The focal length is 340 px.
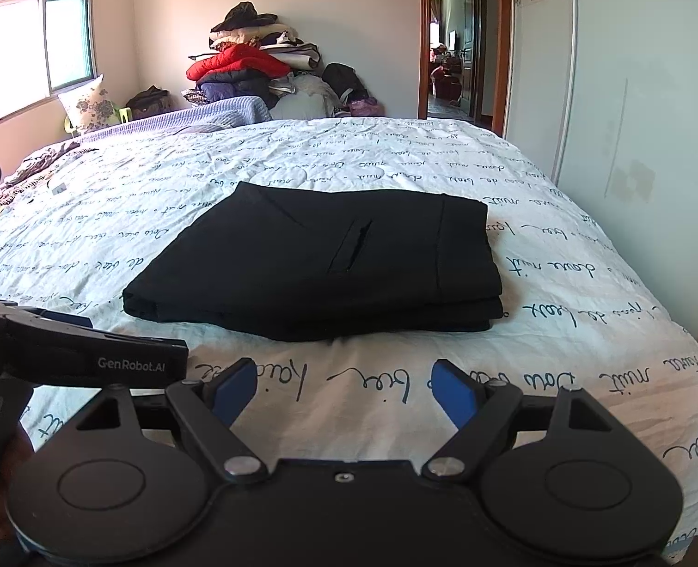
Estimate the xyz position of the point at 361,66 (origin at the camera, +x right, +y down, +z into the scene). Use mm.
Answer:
(97, -1683, 2291)

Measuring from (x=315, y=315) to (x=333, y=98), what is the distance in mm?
2364

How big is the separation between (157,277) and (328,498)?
0.25m

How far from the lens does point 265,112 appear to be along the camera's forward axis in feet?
4.18

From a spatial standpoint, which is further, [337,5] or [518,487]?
[337,5]

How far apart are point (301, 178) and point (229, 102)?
3.625ft

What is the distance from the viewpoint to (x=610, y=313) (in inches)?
8.16

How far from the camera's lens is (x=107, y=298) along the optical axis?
25.9cm

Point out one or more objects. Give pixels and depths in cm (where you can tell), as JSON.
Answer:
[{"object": "white wardrobe door", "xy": [621, 103]}, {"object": "slit pocket", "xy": [352, 246], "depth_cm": 25.8}, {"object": "window", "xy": [43, 43]}]

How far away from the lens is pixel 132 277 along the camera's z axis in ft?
0.93

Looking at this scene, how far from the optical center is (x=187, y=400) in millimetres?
77

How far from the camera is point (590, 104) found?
24.95 inches

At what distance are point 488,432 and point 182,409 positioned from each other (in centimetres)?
7.1

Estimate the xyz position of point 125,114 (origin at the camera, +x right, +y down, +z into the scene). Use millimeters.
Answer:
(-1743, -1326, 2031)

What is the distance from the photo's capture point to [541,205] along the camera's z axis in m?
0.36

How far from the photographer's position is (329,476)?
0.05 m

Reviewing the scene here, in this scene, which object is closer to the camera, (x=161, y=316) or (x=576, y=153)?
(x=161, y=316)

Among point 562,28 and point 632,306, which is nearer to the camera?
point 632,306
